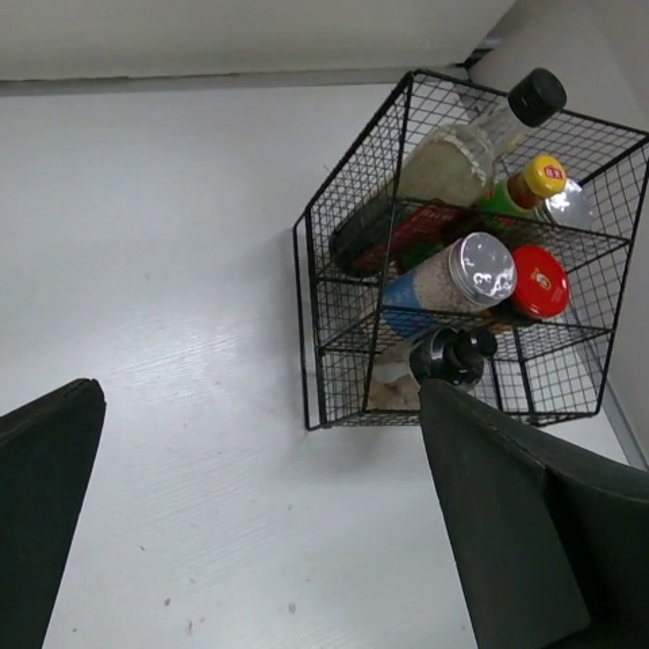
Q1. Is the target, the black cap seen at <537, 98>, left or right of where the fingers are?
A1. Right.

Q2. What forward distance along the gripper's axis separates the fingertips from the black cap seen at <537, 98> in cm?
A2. 24.1 cm.

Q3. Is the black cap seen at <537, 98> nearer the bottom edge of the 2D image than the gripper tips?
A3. No.

